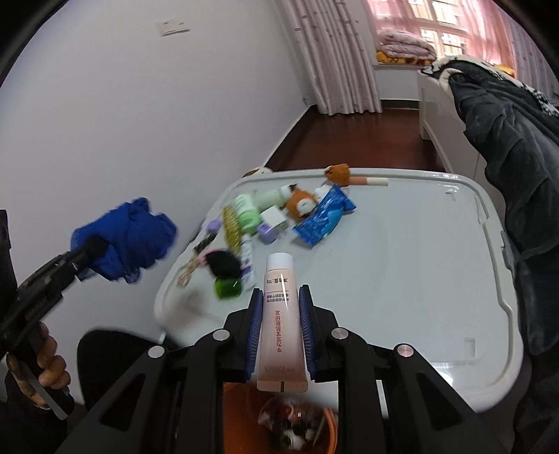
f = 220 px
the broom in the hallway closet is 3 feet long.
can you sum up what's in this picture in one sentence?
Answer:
a black gripper holds a pale tube-like item in front of a white table with a bunch of small colourful things on it, in a room with curtains and a window.
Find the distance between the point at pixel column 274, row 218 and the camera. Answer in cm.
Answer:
It's about 38.9 cm away.
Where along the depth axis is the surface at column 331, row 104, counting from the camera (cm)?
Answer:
It's about 150.7 cm away.
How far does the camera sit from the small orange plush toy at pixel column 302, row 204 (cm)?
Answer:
Looks like 37.2 cm.
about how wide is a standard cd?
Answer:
about 12 cm
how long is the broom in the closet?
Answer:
3 feet
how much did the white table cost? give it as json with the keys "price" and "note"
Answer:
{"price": null, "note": "can't tell the price from a photo"}
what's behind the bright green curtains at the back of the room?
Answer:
they're not green, they're pinkish and grey, with a window behind
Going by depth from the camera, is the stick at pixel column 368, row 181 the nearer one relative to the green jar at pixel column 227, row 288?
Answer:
no
